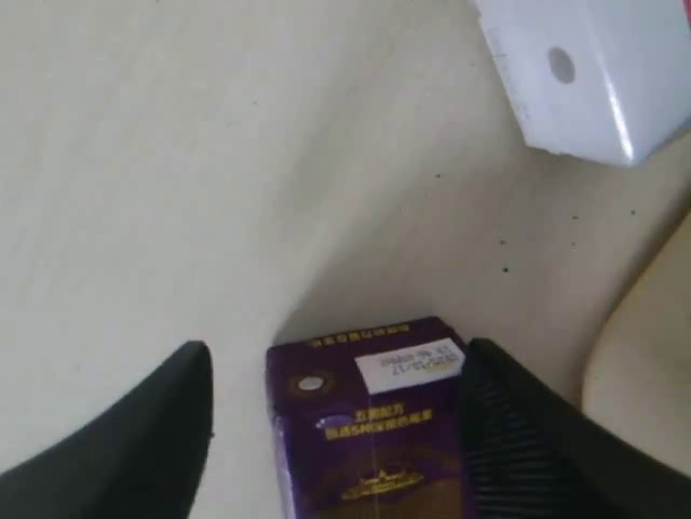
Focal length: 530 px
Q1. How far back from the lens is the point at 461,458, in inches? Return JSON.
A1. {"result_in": 5.0}

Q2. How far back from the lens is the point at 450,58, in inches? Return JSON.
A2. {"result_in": 5.2}

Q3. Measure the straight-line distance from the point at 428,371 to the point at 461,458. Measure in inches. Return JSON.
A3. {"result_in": 0.9}

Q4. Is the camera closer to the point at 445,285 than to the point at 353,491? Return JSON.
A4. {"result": false}

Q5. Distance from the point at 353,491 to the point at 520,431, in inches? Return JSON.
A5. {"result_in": 2.0}

